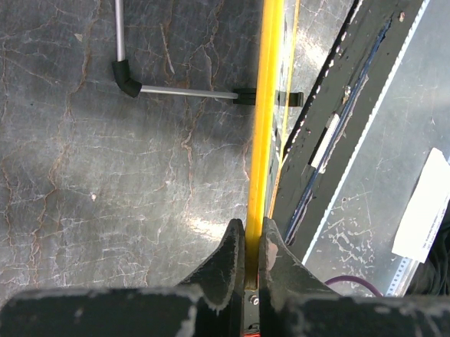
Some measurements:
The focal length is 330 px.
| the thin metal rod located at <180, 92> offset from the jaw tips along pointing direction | 5 inches |
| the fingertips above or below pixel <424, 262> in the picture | above |
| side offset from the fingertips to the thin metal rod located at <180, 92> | left 2 inches |
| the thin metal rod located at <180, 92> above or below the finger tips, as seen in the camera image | above |
